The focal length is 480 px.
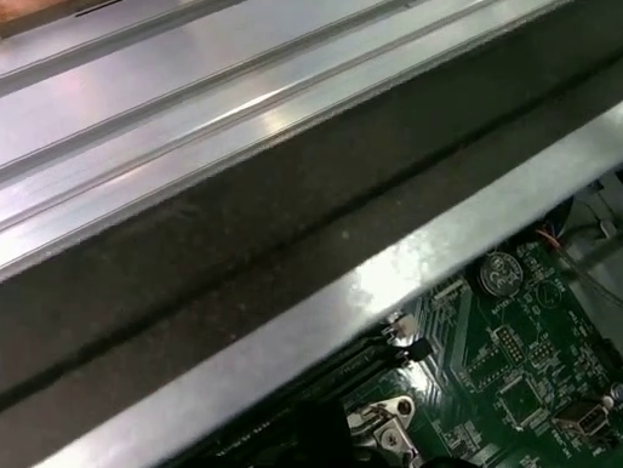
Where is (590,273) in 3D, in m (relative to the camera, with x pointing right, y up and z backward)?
(0.137, -0.019, -0.238)

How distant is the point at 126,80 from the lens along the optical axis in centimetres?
22.2

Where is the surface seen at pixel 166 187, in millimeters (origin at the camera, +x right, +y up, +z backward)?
(-66, 21, -215)

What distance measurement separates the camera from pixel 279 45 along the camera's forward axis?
243 mm

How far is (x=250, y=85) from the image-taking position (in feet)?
0.771

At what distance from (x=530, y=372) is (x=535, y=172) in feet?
0.601

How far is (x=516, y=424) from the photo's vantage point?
0.655ft

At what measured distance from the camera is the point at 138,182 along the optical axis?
21.3 centimetres

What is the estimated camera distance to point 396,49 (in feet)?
0.849

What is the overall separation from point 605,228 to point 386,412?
0.495 feet

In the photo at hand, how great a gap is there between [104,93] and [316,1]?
120 mm

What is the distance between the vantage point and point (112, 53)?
22.3cm

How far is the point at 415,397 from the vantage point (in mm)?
193

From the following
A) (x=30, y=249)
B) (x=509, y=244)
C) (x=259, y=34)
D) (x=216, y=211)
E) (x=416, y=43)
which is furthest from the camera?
(x=416, y=43)

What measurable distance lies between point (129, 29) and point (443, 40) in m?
0.166

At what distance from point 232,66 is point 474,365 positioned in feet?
0.583

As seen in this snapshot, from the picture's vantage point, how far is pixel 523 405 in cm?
20.2

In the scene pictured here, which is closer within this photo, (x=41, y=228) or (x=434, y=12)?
(x=41, y=228)

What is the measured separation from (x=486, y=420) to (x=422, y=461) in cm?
3.6

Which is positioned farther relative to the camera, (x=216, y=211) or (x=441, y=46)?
(x=441, y=46)

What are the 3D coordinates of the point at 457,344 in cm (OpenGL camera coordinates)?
(6.1, -4.6, -20.2)

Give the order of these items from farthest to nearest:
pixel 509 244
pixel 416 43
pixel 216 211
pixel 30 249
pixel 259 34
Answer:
pixel 416 43, pixel 259 34, pixel 509 244, pixel 30 249, pixel 216 211

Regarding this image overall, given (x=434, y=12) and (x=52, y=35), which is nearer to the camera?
(x=52, y=35)
